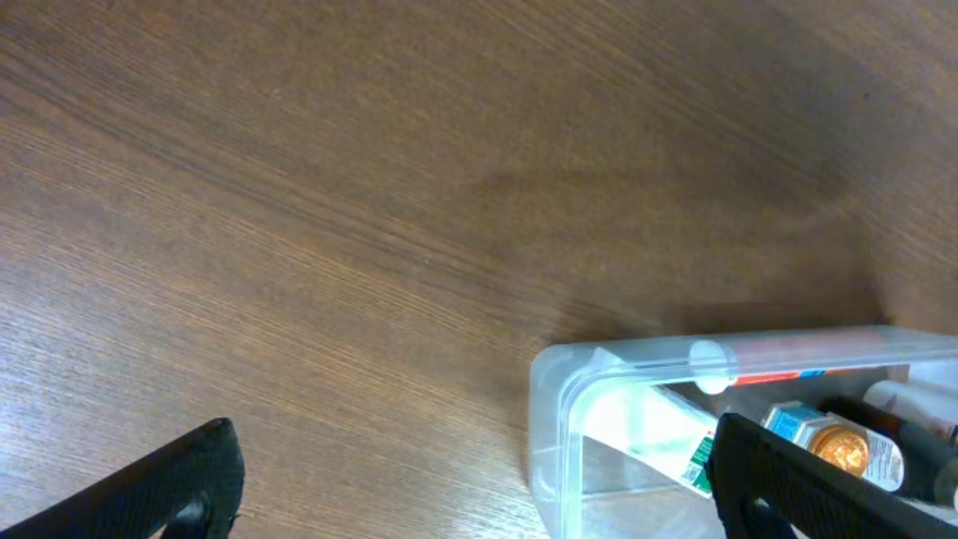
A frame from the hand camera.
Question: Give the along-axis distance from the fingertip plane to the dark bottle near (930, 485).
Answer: ~148 millimetres

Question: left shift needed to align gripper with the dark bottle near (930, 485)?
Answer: No

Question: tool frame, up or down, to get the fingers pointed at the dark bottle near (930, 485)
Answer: Down

